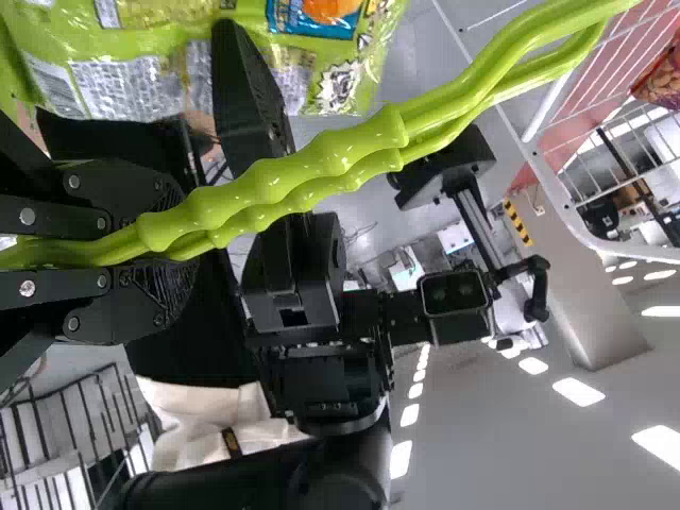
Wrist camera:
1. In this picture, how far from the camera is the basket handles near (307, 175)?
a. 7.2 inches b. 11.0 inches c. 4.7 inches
c
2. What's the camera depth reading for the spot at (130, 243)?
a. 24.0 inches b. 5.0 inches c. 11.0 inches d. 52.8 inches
b
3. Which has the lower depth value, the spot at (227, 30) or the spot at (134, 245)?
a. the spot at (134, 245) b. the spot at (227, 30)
a
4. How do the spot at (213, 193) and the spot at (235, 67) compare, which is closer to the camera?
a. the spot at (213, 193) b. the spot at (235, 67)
a
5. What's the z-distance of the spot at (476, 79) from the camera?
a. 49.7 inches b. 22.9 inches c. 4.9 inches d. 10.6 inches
c
